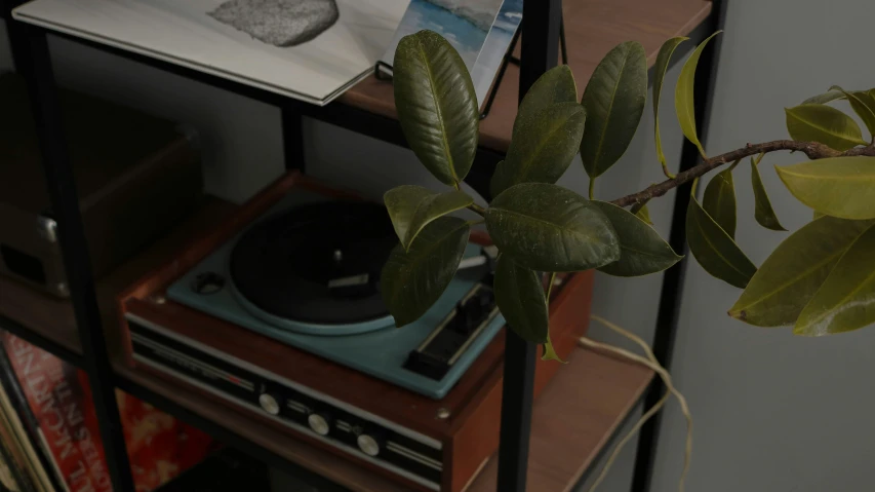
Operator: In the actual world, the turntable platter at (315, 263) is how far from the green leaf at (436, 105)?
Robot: 0.74 m
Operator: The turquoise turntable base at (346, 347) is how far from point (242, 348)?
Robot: 0.14 m
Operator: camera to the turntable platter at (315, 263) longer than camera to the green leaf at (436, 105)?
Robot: yes
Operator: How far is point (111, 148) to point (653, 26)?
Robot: 0.92 m
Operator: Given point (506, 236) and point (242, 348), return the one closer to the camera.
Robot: point (506, 236)
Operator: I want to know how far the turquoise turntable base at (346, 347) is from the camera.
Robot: 1.86 m
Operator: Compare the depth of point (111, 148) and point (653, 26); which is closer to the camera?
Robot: point (653, 26)
